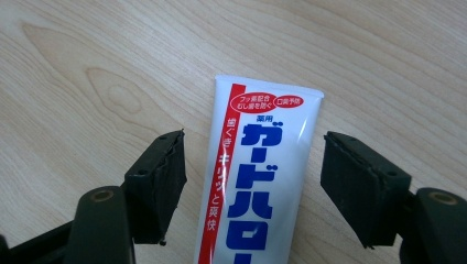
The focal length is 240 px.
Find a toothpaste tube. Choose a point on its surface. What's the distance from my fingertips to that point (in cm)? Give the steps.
Where the fingertips would meet: at (252, 145), depth ≈ 11.2 cm
Toothpaste tube: at (264, 117), depth ≈ 12.6 cm
Ahead = object depth - fingertip depth = 12.6 - 11.2 = 1.4 cm
Right of the fingertips ≈ 0.8 cm
Down from the fingertips ≈ -1.4 cm
Total distance = √(ahead² + right² + down²) = √(1.4² + 0.8² + (-1.4)²) = 2.1 cm
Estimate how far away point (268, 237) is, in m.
0.106
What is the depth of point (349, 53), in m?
0.144
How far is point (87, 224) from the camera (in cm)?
5.5
